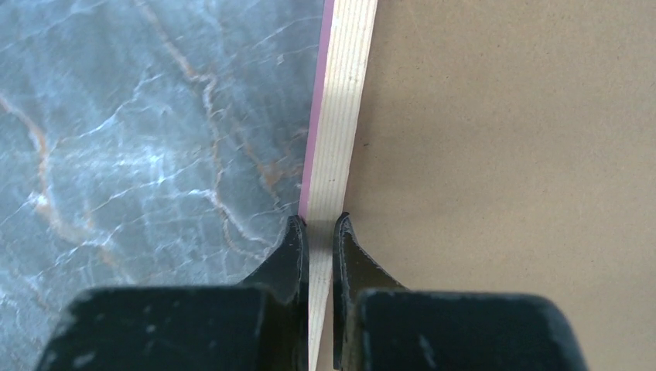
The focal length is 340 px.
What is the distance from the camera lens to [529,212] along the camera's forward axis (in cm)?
18.4

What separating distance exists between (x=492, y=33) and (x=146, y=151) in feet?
0.505

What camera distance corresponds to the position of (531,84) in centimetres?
15.6

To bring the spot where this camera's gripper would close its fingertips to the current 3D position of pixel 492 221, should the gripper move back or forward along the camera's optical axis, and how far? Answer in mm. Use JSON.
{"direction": "forward", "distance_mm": 31}

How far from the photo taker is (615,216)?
195 millimetres

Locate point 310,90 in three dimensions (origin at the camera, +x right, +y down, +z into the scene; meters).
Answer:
(-0.007, -0.040, 0.139)

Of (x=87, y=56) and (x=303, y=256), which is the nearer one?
(x=303, y=256)

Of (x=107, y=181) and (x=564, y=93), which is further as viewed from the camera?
(x=564, y=93)

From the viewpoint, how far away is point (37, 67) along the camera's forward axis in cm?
11.8

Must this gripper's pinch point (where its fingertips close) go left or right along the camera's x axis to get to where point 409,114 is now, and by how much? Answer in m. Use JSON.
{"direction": "right", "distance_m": 0.039}

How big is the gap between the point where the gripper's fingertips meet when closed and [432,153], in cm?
6.3

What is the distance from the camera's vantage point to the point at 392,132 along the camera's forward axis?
152mm

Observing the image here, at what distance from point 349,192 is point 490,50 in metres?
0.088

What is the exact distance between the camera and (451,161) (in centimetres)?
16.3

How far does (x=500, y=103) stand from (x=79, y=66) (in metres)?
0.175

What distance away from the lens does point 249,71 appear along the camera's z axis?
5.21 inches

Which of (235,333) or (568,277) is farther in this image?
(568,277)

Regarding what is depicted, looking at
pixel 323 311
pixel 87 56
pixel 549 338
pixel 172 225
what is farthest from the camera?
pixel 172 225

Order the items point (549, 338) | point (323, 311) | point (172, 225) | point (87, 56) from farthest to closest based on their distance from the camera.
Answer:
point (172, 225)
point (87, 56)
point (323, 311)
point (549, 338)

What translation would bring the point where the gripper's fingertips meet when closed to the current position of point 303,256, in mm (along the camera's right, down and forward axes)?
(-5, 3, -54)

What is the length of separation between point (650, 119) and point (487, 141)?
0.091 meters

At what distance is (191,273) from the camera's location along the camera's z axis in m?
0.157

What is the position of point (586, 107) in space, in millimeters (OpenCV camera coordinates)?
(130, -39, 165)

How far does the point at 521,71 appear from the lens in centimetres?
15.2

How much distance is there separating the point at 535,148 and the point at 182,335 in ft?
0.611

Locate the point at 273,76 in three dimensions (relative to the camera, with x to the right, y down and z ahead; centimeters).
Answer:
(-2.1, -4.4, 13.5)

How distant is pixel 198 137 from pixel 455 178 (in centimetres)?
12.2
